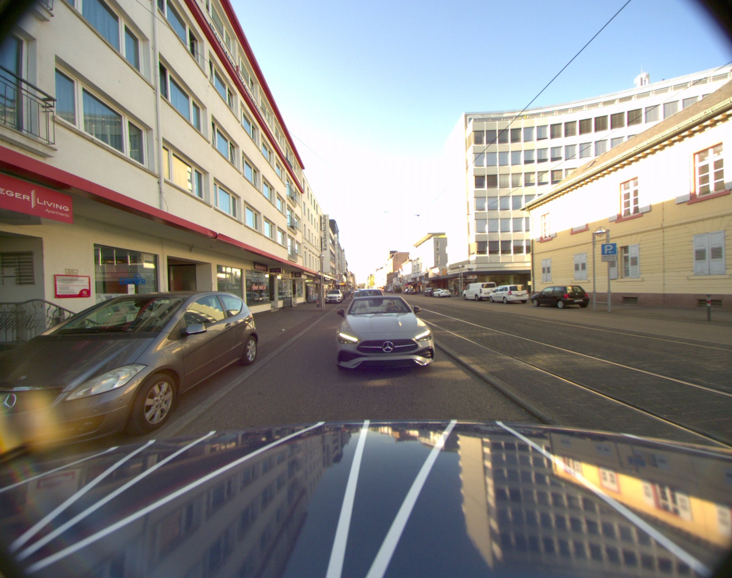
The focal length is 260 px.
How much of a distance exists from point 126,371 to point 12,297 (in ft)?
17.1

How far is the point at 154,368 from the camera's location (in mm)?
2940

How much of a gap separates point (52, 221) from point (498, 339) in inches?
391

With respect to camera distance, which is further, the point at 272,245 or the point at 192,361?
the point at 272,245

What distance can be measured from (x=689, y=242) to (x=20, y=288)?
24.5 meters

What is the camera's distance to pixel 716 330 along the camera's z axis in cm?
853

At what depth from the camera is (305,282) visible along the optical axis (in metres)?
29.6

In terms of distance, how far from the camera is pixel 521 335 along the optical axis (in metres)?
7.98

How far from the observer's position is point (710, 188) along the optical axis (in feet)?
46.9

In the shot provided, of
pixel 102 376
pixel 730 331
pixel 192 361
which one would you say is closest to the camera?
pixel 102 376

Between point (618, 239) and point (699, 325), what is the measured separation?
9.24m

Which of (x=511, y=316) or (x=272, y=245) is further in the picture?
(x=272, y=245)

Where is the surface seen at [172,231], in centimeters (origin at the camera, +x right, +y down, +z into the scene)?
(-522, -161, 687)

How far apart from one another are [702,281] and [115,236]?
77.5ft

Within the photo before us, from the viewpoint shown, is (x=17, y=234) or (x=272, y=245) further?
(x=272, y=245)

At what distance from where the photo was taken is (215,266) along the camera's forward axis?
11497 mm

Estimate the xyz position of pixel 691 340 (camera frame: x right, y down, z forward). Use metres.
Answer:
(9.08, 1.36, 7.20)

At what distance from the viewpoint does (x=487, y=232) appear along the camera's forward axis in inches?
1468

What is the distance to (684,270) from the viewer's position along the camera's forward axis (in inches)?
517

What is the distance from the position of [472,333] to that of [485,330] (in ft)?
2.61

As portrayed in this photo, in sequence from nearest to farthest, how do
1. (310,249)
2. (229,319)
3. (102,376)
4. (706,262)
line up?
(102,376), (229,319), (706,262), (310,249)

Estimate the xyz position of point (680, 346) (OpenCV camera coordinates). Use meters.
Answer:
(7.56, 1.31, 6.21)

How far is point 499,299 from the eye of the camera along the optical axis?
23.4 m
